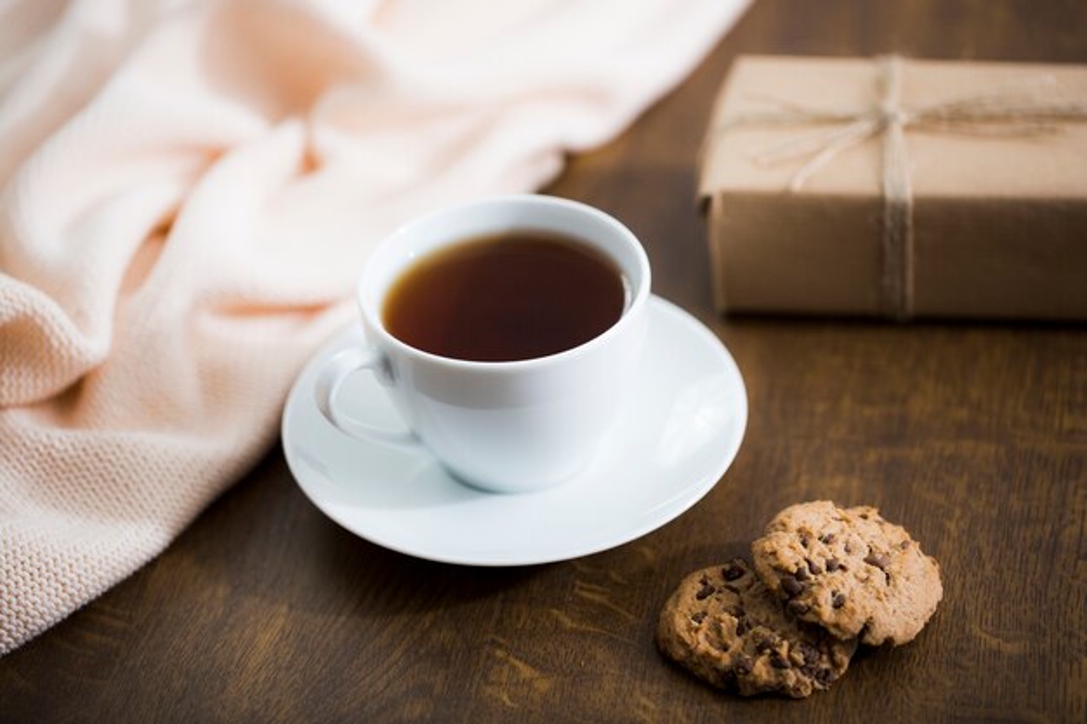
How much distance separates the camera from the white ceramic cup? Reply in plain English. The camera sees the white ceramic cup at a depth of 0.536 meters.
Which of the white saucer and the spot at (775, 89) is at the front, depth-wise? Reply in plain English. Between the white saucer and the spot at (775, 89), the one that comes first in depth is the white saucer.
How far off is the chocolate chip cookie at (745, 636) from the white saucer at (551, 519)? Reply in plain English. The actual distance between the white saucer at (551, 519) and the chocolate chip cookie at (745, 636) is close to 0.076 meters.
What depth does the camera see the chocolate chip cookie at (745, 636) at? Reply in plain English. The range from the camera to the chocolate chip cookie at (745, 636) is 0.516 meters.
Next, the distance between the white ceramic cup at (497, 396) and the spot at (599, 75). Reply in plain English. From the white ceramic cup at (497, 396) to the spot at (599, 75) it is 0.253 meters.
